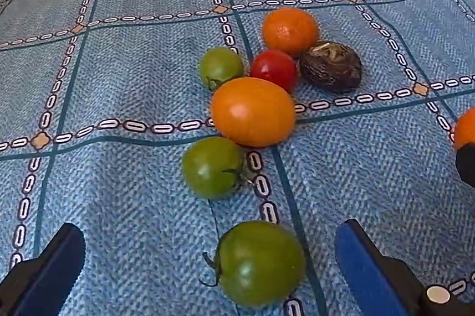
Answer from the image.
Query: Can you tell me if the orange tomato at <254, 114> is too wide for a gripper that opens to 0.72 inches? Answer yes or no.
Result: yes
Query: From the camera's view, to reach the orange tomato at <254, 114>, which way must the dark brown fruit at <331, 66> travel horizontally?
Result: left
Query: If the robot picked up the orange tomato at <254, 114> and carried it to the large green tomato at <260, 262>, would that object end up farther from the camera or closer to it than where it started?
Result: closer
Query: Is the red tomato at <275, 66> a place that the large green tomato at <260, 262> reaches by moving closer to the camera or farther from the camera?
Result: farther
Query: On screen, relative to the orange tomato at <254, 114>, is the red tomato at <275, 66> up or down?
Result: up
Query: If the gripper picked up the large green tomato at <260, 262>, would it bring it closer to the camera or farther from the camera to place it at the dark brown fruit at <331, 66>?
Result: farther
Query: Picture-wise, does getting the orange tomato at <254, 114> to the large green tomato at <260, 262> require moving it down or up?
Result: down
